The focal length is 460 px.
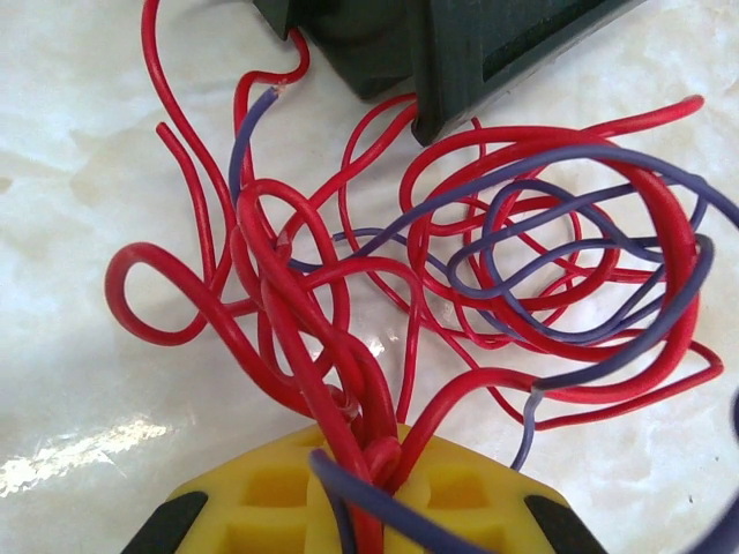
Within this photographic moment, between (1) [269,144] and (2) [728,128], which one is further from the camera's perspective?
(2) [728,128]

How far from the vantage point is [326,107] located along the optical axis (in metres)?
0.127

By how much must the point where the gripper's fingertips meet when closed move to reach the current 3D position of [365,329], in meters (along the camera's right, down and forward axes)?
(0.000, -0.022, 0.022)

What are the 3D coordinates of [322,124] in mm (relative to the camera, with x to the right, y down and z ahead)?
(-11, -43, 126)

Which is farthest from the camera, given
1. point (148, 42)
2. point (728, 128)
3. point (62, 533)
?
point (728, 128)

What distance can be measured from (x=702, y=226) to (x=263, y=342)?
0.158m

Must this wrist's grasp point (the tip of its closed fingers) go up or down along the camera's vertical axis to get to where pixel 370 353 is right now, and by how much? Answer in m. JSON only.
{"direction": "up", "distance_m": 0.023}

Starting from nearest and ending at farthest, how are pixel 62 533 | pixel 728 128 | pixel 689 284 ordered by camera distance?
pixel 689 284 → pixel 62 533 → pixel 728 128

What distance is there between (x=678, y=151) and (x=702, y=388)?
8.3 centimetres

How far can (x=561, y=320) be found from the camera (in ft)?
0.433

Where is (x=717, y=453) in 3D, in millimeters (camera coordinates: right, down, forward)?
(108, 52, 136)

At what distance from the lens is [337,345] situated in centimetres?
6.6

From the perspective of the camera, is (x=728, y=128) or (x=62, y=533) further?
(x=728, y=128)

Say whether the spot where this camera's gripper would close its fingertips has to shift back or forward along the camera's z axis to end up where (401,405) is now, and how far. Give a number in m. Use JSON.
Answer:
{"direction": "forward", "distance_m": 0.018}

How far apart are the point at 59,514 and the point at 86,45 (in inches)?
4.27

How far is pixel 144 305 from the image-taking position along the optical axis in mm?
103

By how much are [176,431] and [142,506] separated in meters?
0.016

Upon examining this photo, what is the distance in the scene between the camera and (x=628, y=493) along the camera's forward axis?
0.411 ft

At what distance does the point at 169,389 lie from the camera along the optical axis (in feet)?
0.329

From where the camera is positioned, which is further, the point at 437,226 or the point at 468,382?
the point at 437,226

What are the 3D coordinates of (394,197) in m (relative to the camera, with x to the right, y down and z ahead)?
(0.009, -0.023, 0.126)

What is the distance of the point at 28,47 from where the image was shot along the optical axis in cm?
10.9

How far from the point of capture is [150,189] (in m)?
0.109

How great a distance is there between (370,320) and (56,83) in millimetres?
96

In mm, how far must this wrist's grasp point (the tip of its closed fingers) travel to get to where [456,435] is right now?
33

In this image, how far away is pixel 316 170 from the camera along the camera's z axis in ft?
0.401

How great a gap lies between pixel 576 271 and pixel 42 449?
0.139 meters
